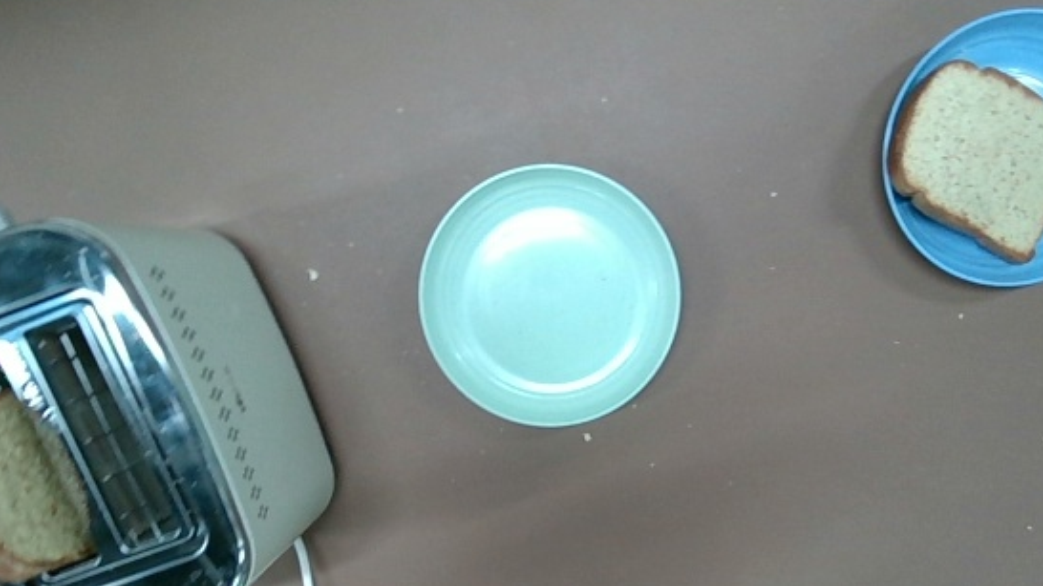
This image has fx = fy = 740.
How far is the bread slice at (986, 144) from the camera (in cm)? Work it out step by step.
Actual size ≈ 11.0 cm
Opposite edges: (948, 224), (1017, 81)
Size in pixels = √((1017 − 948)² + (224 − 81)²) = 159 px
Distance from the camera = focal length × actual size ÷ size in pixels = 740 × 11.0 ÷ 159 = 51.2 cm
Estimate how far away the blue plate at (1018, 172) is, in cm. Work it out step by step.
Actual size ≈ 19.8 cm
Opposite edges: (1018, 10), (1018, 285)
Size in pixels = 285 − 10 = 275 px
Distance from the camera = focal length × actual size ÷ size in pixels = 740 × 19.8 ÷ 275 = 53.3 cm
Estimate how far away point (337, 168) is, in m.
0.571
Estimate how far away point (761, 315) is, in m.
0.587
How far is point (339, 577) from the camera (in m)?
0.626
